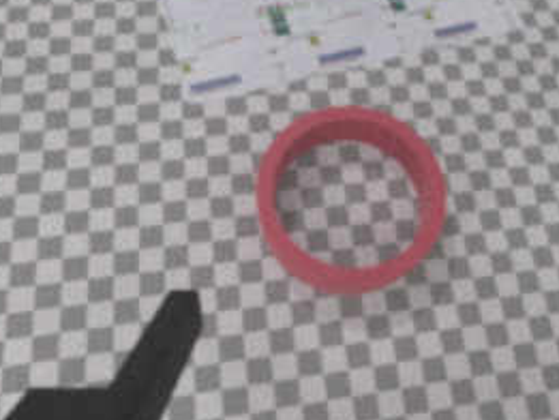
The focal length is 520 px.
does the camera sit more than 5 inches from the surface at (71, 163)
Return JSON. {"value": true}
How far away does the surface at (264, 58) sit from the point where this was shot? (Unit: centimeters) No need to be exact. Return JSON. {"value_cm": 30}
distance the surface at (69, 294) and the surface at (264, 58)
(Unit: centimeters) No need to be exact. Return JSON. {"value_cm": 16}
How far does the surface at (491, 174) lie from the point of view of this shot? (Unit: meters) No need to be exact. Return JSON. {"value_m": 0.27}
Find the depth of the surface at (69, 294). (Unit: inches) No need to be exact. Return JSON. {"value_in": 10}
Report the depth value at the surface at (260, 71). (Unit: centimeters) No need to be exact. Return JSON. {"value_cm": 30}
